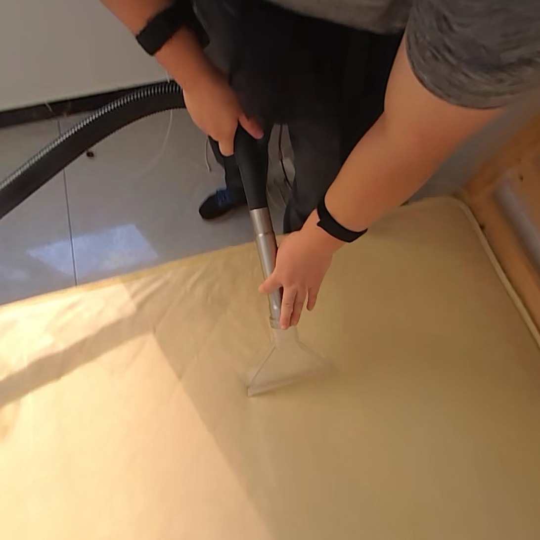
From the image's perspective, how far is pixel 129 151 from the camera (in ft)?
3.855

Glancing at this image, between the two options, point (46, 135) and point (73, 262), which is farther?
point (46, 135)

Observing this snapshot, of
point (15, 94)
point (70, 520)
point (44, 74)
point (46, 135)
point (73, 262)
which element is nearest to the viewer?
point (70, 520)

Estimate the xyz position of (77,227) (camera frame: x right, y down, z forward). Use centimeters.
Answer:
(-70.5, -15.7, 114.9)

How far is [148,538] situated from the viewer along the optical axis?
0.542m

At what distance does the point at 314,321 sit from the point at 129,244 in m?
0.776

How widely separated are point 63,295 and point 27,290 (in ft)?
2.241

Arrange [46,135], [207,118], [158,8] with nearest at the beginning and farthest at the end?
[158,8] → [207,118] → [46,135]

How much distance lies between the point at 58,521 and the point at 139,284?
44.0 centimetres

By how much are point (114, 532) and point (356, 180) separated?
69.7 centimetres

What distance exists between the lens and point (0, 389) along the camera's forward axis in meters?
0.607

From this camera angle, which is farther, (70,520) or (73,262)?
(73,262)

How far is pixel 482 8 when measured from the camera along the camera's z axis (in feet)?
0.504

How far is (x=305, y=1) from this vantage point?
243mm

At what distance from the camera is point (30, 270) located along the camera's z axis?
118.4 cm

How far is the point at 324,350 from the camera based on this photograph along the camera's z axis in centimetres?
69.2

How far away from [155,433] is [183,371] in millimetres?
122

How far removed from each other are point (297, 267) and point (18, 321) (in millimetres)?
597

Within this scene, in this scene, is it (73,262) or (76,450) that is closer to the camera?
(76,450)

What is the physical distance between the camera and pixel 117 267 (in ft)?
3.672

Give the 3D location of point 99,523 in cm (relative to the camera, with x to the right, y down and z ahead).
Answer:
(-30.1, 44.7, 55.1)

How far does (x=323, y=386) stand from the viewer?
663 millimetres

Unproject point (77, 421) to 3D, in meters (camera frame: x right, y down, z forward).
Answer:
(-0.369, 0.291, 0.601)
